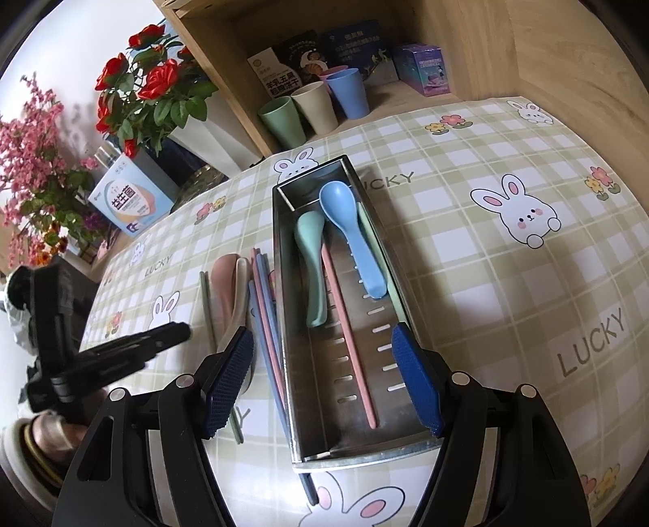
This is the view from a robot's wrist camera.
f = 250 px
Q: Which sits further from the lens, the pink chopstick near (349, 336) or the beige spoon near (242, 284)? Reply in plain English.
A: Between the beige spoon near (242, 284) and the pink chopstick near (349, 336), the greater distance from the camera belongs to the beige spoon.
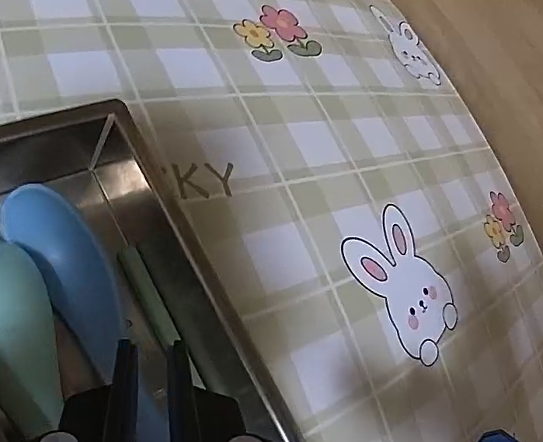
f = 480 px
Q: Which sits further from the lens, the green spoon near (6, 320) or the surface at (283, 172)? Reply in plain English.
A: Between the surface at (283, 172) and the green spoon near (6, 320), the greater distance from the camera belongs to the surface at (283, 172).
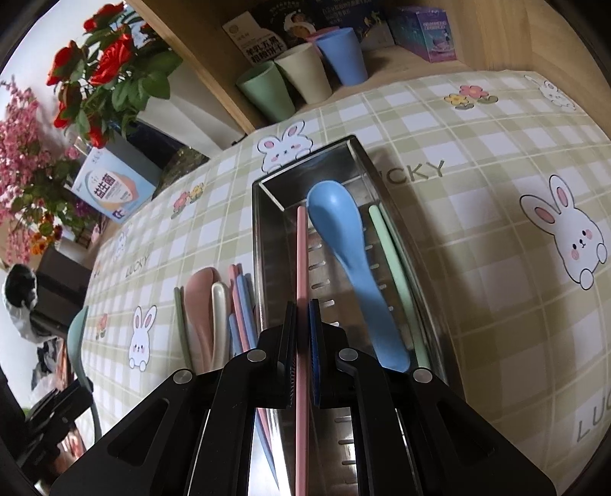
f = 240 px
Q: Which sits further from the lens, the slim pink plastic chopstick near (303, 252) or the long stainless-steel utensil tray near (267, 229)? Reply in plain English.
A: Between the long stainless-steel utensil tray near (267, 229) and the slim pink plastic chopstick near (303, 252), the greater distance from the camera belongs to the long stainless-steel utensil tray.
